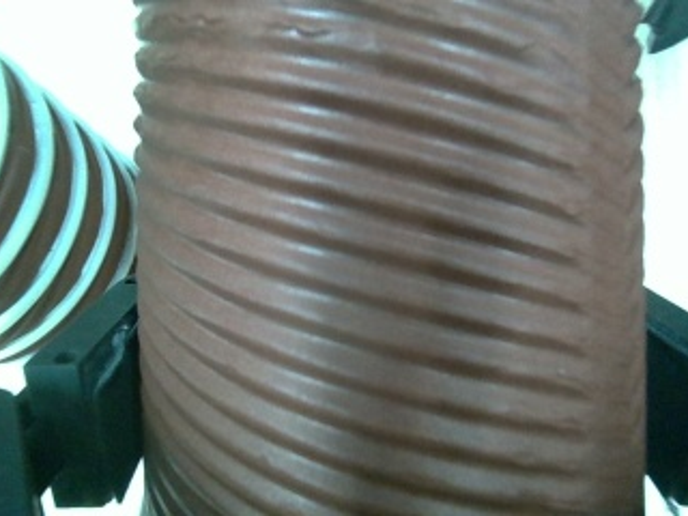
Q1. I'd like to know the distance between the spot at <63, 248> and the spot at <555, 289>. In inches, please. Answer in a sentence.
A1. The Euclidean distance from the spot at <63, 248> to the spot at <555, 289> measures 4.6 inches.

Q2. Farther one, the spot at <555, 289> or the spot at <37, 216>? Answer in a sentence.
A2. Measured from the camera, the farther of the spot at <555, 289> and the spot at <37, 216> is the spot at <37, 216>.

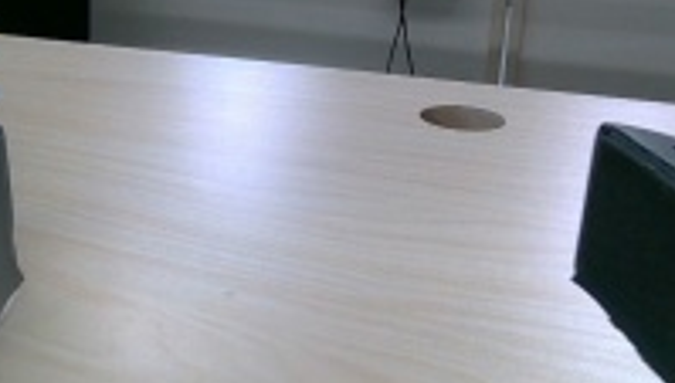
Q3. I'd like to know the distance between the spot at <459, 127> and the spot at <418, 66>. In inches, please. Answer in a sentence.
A3. The Euclidean distance from the spot at <459, 127> to the spot at <418, 66> measures 48.7 inches.

Q4. Farther one, the spot at <178, 283> or the spot at <198, 137>? Answer in a sentence.
A4. Measured from the camera, the farther of the spot at <178, 283> and the spot at <198, 137> is the spot at <198, 137>.

